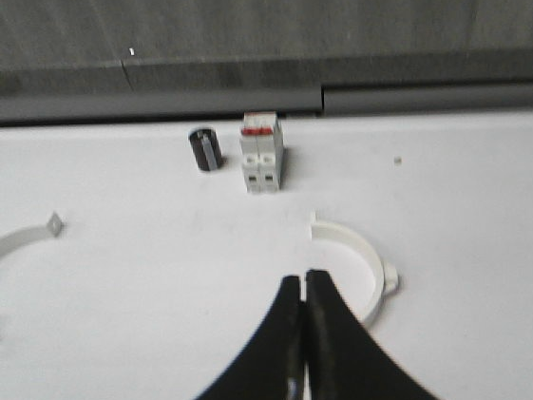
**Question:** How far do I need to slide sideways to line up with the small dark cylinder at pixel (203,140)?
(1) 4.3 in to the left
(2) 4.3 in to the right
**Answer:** 1

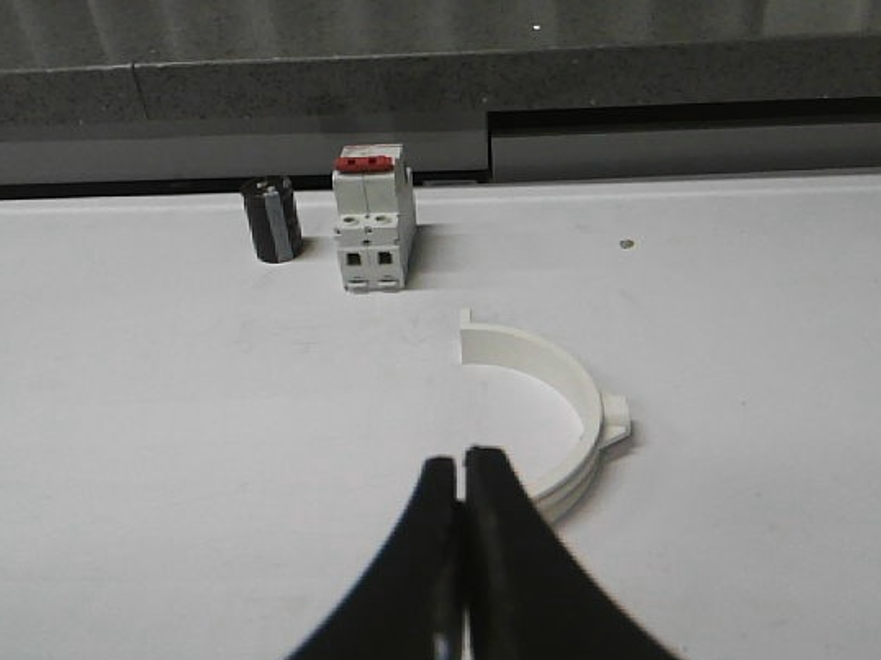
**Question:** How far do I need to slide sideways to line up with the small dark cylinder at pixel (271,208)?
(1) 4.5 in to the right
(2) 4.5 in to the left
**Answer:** 2

